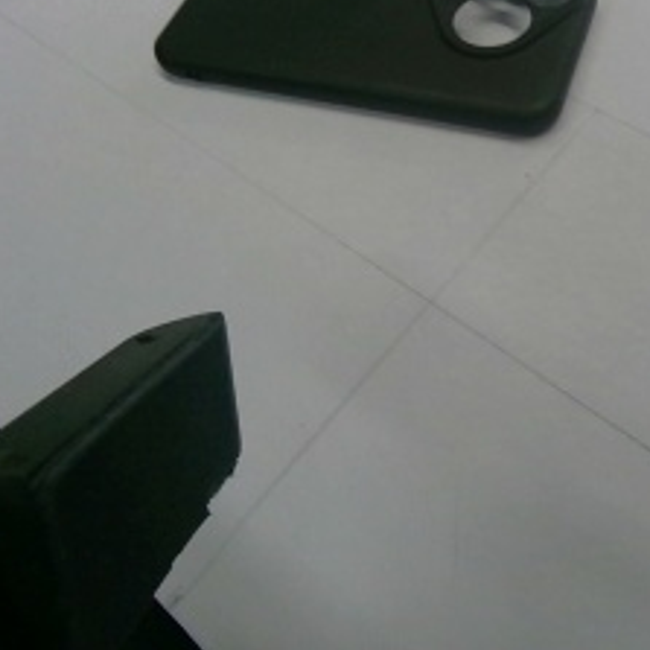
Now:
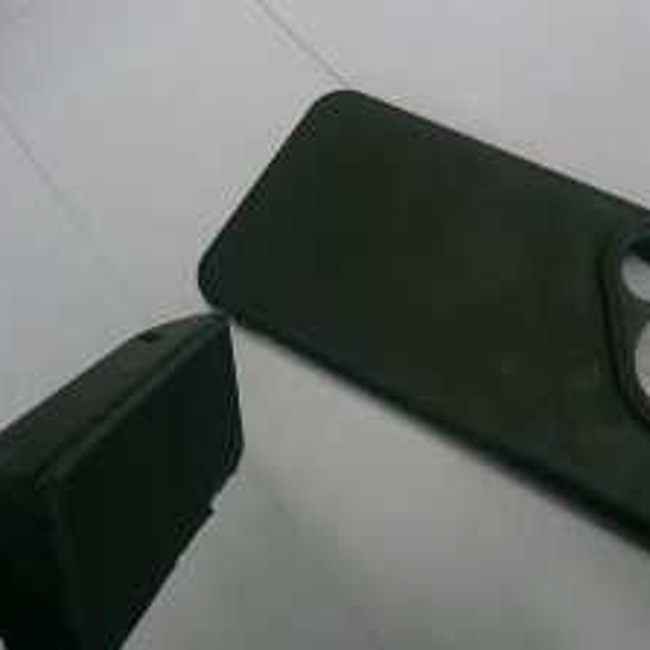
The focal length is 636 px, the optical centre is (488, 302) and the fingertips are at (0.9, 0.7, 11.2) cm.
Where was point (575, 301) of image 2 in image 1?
[410, 2]
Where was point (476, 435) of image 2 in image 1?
[351, 86]
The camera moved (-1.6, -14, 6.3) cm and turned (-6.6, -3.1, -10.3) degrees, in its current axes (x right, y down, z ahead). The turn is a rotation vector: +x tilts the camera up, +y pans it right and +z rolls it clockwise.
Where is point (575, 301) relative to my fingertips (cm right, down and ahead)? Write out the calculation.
In image 1: (410, 2)
Lens distortion: small
Without the rotation = (410, 2) rotated by (6.6, 3.1, 10.3) degrees = (506, -99)
Disparity in y = -99 - 301 = -400 px
Pixels from centre = -99 - 302 = -401 px
Depth = (focal length × move down - pixels from centre × move ahead) / disparity = (636 × (-14) - (-401) × 6.3) / (-400) = (-8904 - (-2526.3)) / (-400) = -6377.7 / (-400) = 15.9 cm
Right of the camera = (x - centre x) × depth / focal length = (575 - 488) × 15.9 / 636 = 2.2 cm
Down from the camera = (y - centre y) × depth / focal length = (301 - 302) × 15.9 / 636 = 0.0 cm
Offset = (right, down, depth) - fingertips = (2.2, 0.0, 15.9) - (0.9, 0.7, 11.2) = (1.3, -0.7, 4.7) cm
Between the fingers? no
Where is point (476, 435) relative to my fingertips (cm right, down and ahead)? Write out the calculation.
In image 1: (351, 86)
Lens distortion: small
Without the rotation = (351, 86) rotated by (6.6, 3.1, 10.3) degrees = (430, -16)
Disparity in y = -16 - 435 = -451 px
Pixels from centre = -16 - 302 = -318 px
Depth = (focal length × move down - pixels from centre × move ahead) / disparity = (636 × (-14) - (-318) × 6.3) / (-451) = (-8904 - (-2003.4)) / (-451) = -6900.6 / (-451) = 15.3 cm
Right of the camera = (x - centre x) × depth / focal length = (476 - 488) × 15.3 / 636 = -0.3 cm
Down from the camera = (y - centre y) × depth / focal length = (435 - 302) × 15.3 / 636 = 3.2 cm
Offset = (right, down, depth) - fingertips = (-0.3, 3.2, 15.3) - (0.9, 0.7, 11.2) = (-1.2, 2.5, 4.1) cm
Between the fingers? no
